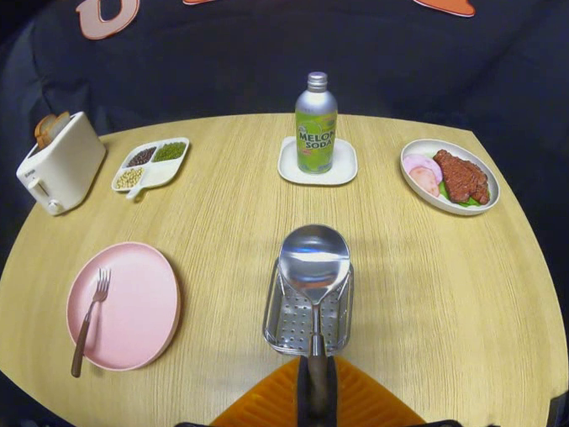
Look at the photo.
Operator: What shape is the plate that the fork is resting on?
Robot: The plate under the fork is round.
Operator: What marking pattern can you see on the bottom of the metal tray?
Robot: Rows of small holes
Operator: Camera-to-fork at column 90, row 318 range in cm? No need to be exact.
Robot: 31 cm
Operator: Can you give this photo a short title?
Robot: A tabletop set with a toaster, dishes, a bottle and a large metal spoon.
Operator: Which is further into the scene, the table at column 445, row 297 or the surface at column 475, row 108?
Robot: the surface at column 475, row 108
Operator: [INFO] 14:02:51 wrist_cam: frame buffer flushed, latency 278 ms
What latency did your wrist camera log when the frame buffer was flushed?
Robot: The logged latency was 278 ms.
